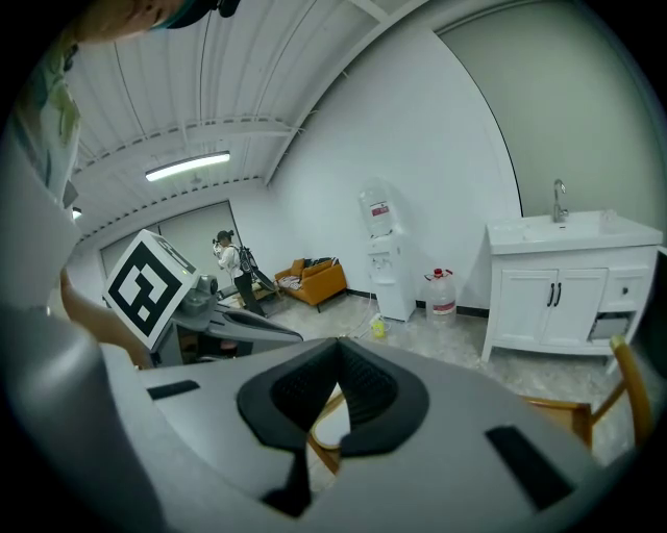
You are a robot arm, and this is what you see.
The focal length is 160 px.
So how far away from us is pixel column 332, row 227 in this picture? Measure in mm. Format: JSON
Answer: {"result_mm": 2173}
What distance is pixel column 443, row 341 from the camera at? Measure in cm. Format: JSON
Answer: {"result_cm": 101.5}
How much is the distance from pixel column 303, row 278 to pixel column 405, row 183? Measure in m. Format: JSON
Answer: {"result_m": 1.615}
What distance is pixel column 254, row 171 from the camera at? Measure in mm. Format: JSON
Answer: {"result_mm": 2964}
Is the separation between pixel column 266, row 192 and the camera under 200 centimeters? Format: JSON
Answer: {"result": false}
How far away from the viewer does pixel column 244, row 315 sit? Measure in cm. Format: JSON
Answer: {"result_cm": 17.6}
